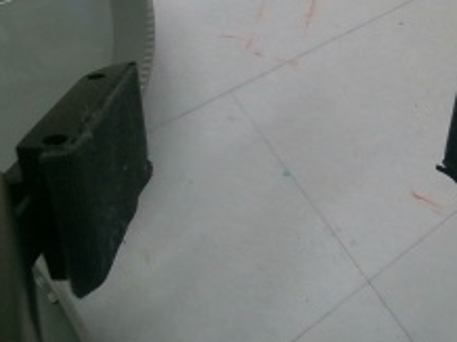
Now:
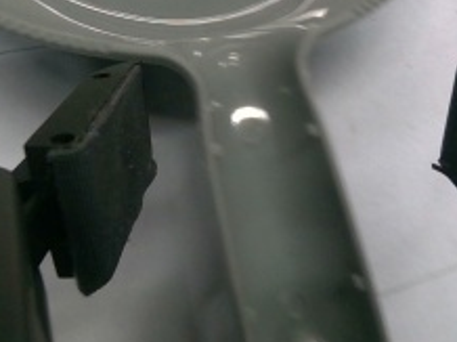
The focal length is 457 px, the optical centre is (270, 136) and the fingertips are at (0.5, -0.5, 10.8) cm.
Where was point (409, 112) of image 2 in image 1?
[199, 223]
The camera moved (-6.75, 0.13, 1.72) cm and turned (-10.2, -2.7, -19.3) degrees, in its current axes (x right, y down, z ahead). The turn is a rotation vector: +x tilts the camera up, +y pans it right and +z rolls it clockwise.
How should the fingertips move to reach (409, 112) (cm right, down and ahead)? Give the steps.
Same point in image 1: (199, 223)
Lens distortion: small
Without the rotation = (199, 223) rotated by (10.2, 2.7, 19.3) degrees = (211, 118)
Parallax in x = 211 - 409 = -198 px
Pixels from centre = 211 - 270 = -59 px
Depth = (focal length * move right - pixels from centre * move ahead) / parallax = (457 * (-6.75) - (-59) * 1.72) / (-198) = (-3084.75 - (-101.48)) / (-198) = -2983.27 / (-198) = 15.1 cm
Right of the camera = (x - centre x) * depth / focal length = (409 - 270) * 15.1 / 457 = 4.6 cm
Down from the camera = (y - centre y) * depth / focal length = (112 - 136) * 15.1 / 457 = -0.8 cm
From the fingertips = (right, down, depth) - fingertips = (4.6, -0.8, 15.1) - (0.5, -0.5, 10.8) = (4.1, -0.3, 4.3) cm
If I closed now, would that point be between the fingertips? no
